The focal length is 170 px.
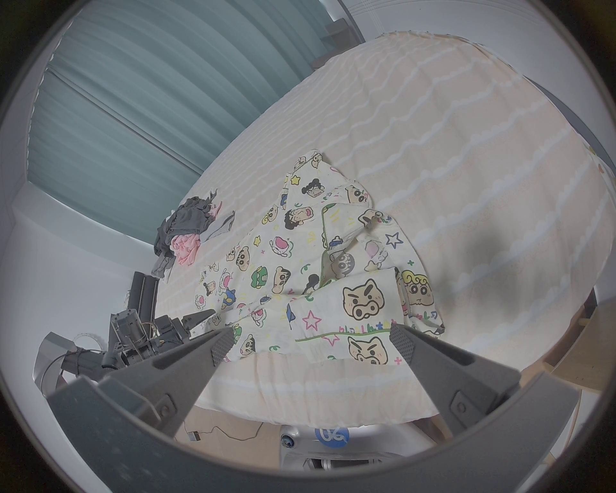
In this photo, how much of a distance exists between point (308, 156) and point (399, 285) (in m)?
0.323

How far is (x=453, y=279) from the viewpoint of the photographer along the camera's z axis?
159 mm

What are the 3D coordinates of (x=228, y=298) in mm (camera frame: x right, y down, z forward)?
(-187, 123, 361)

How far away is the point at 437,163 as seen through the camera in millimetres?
204

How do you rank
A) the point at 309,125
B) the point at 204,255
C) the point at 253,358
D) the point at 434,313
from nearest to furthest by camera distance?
the point at 434,313 < the point at 253,358 < the point at 309,125 < the point at 204,255

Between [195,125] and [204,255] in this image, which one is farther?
[195,125]

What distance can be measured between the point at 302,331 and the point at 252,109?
1.591m

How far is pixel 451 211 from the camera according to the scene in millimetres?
180

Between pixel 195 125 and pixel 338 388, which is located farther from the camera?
pixel 195 125

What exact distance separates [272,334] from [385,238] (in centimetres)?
22.7

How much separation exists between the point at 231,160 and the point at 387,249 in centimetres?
94.3

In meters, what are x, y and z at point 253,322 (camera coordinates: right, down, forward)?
(-0.102, 0.143, 0.287)

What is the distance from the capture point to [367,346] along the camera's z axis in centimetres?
16.0

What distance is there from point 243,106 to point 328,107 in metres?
1.071

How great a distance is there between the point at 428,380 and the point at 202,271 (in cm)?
59.8

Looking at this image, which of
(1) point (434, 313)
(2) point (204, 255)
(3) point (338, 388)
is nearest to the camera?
(1) point (434, 313)

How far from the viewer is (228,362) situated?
1.008 ft

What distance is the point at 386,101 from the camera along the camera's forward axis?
0.287 metres

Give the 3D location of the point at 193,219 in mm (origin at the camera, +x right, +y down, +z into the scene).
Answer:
(-475, -115, 602)

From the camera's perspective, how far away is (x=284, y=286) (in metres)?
0.291

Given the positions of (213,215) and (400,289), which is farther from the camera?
(213,215)

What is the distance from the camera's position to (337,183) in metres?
0.304

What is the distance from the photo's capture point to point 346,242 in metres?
0.232
